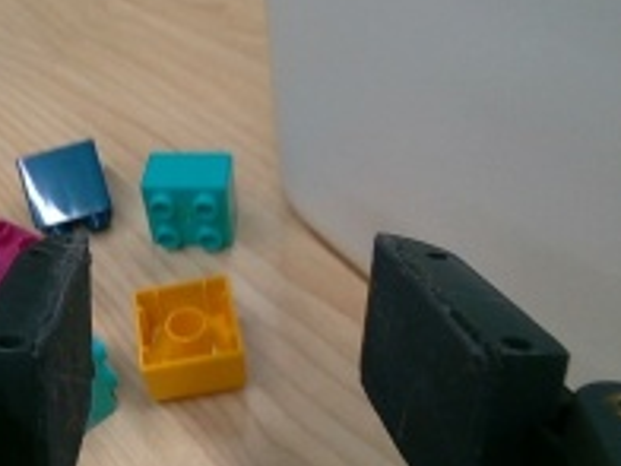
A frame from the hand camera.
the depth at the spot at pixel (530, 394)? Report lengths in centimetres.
7.8 cm.

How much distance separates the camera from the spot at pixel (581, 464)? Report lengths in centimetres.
7.2 cm.

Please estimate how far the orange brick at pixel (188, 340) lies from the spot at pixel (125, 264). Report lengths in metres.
0.063 m.

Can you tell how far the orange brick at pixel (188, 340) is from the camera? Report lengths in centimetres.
20.9 cm.

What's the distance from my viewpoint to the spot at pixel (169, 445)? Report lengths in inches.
8.1 in.

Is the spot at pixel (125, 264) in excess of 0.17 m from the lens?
Yes.

